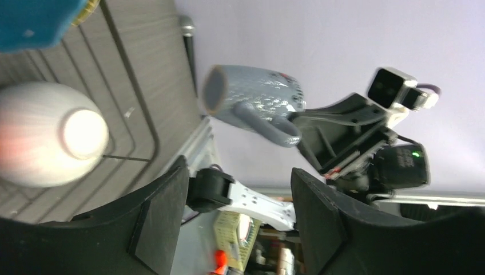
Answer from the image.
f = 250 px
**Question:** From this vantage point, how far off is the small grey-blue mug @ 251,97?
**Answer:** 0.227 m

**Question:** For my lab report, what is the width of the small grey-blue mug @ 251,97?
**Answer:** 0.087 m

